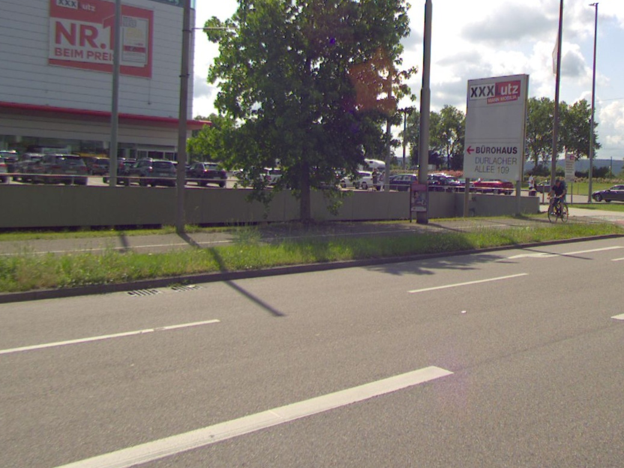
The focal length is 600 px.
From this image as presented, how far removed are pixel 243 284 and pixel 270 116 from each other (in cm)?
999

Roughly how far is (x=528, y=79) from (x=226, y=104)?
43.0 feet

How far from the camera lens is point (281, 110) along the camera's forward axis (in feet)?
55.2

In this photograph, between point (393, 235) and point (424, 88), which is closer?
point (393, 235)

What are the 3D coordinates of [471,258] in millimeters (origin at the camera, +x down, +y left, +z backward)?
(506, -3367, -12357)

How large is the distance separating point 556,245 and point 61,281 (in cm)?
1159

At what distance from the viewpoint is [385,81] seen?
16.5 m

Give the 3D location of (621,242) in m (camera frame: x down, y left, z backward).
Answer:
(0.26, -8.29, -15.33)

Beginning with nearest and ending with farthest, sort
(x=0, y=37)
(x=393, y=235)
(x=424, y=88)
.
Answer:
(x=393, y=235), (x=424, y=88), (x=0, y=37)

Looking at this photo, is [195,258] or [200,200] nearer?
[195,258]

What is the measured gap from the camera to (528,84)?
911 inches

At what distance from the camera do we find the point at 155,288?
9.27 metres

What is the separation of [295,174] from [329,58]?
4061 millimetres

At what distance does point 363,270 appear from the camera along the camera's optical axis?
10908 millimetres

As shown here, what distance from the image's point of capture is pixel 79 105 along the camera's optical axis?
229ft

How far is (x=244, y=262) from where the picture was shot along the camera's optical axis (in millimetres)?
10518

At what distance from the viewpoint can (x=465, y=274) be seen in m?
10.2

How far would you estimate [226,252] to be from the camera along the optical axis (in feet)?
36.0

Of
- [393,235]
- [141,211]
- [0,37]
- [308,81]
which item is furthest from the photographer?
[0,37]

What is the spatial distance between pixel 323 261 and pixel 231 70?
9.09m

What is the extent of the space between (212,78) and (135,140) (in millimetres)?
59254

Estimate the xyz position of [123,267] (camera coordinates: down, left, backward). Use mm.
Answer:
(486, 2856, -9518)

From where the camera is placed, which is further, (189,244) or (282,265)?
(189,244)
